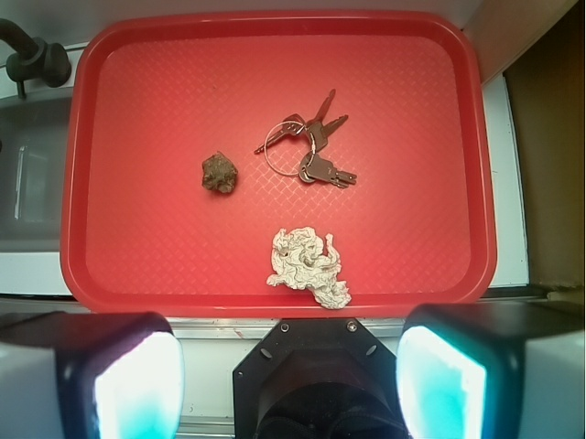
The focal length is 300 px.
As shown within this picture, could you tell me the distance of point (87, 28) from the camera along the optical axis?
1.012 ft

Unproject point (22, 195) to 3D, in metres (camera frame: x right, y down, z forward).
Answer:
(-0.276, -0.031, 0.304)

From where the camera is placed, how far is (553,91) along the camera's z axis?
0.795 feet

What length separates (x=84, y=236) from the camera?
11.54 inches

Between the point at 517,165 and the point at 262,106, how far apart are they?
27.0 centimetres

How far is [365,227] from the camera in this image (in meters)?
0.288

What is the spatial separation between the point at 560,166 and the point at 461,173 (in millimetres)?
85

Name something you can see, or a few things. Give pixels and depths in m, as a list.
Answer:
- tray (92, 273): 0.291 m
- rock (220, 173): 0.271 m

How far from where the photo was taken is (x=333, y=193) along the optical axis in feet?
0.959

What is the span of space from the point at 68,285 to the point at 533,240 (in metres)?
0.458

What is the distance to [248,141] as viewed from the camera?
300mm

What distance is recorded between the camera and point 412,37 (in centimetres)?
30.7

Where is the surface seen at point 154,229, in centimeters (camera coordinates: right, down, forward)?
(-12.1, 0.5, 29.3)

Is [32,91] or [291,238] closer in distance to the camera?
[291,238]

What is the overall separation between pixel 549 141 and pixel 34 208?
1.689 ft

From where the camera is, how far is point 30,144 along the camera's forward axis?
0.310m
